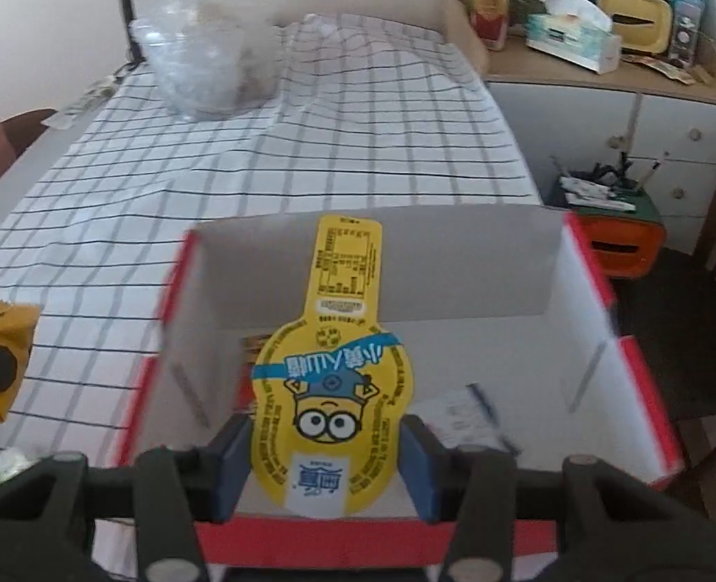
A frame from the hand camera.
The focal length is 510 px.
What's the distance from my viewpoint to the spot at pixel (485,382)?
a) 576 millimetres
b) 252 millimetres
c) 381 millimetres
c) 381 millimetres
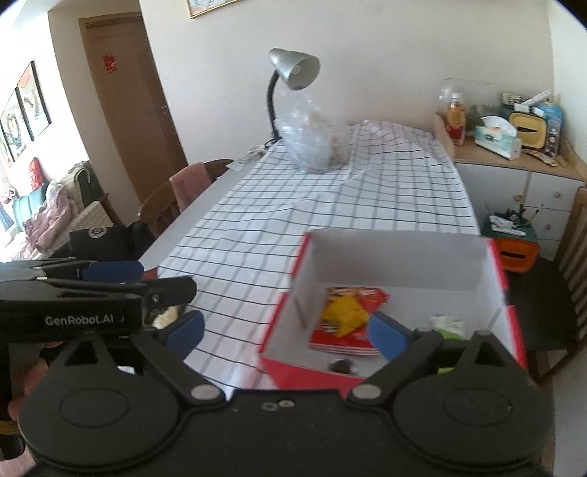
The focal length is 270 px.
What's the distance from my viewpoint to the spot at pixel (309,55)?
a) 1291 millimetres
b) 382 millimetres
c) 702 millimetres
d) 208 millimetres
c) 702 millimetres
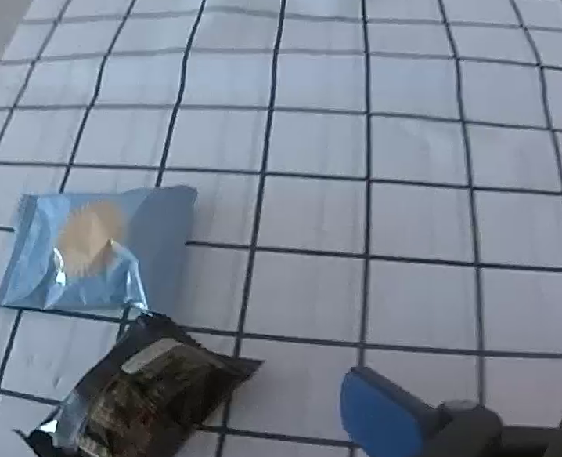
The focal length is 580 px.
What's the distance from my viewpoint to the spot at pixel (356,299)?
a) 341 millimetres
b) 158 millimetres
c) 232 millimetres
c) 232 millimetres
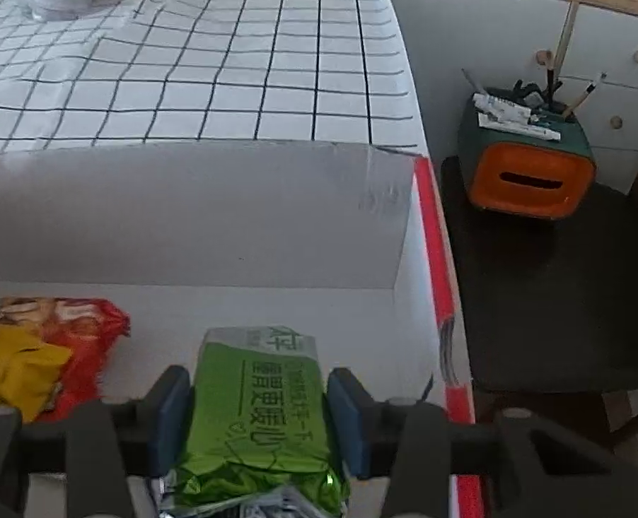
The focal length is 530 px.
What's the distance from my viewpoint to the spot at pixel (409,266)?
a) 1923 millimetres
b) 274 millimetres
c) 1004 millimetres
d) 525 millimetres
b) 274 millimetres
